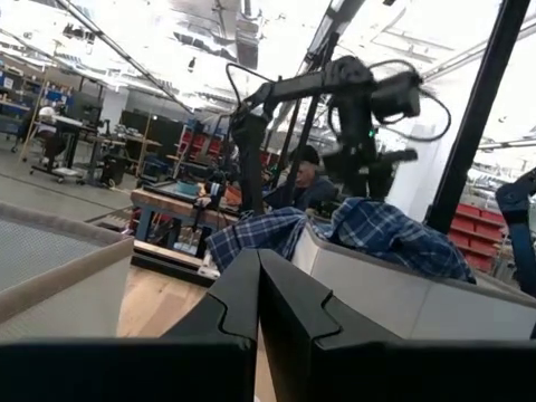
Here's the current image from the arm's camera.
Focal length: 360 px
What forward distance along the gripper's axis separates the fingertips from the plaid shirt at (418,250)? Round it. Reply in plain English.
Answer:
The remaining forward travel before the fingers are even with the plaid shirt at (418,250) is 31 centimeters.
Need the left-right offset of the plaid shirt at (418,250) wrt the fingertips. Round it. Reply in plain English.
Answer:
To line the gripper up with the plaid shirt at (418,250), it needs to move 22 centimeters right.
